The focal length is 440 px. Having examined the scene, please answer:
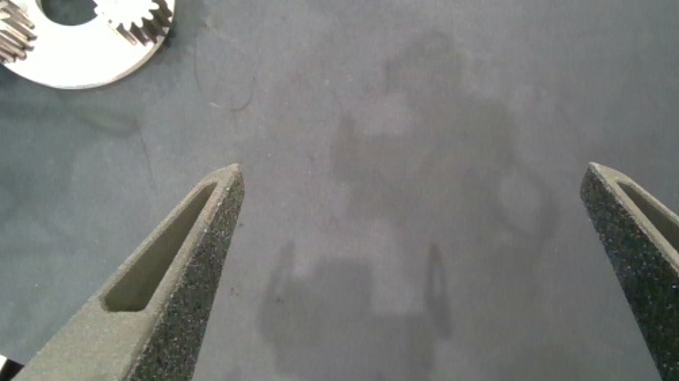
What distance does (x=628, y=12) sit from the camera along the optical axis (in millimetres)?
340

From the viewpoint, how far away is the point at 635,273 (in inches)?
3.70

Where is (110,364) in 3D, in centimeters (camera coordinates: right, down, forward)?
(-3.5, 2.7, 6.9)

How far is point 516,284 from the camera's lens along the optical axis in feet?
1.020

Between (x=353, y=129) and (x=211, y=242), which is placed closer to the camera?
(x=211, y=242)

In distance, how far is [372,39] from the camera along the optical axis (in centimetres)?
33.4

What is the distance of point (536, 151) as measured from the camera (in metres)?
0.324

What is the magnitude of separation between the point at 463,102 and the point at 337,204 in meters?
0.123

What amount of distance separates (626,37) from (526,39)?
85 millimetres

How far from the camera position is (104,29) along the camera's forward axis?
32.4cm

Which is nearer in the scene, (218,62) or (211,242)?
(211,242)

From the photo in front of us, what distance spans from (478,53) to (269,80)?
160mm

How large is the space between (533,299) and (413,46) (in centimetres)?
21.0

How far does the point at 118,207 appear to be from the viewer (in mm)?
316

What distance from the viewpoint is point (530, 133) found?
0.326 m

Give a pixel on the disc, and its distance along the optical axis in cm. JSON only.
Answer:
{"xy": [69, 54], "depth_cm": 32.2}

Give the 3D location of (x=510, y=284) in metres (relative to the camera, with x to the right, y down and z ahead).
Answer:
(0.125, 0.069, 0.311)
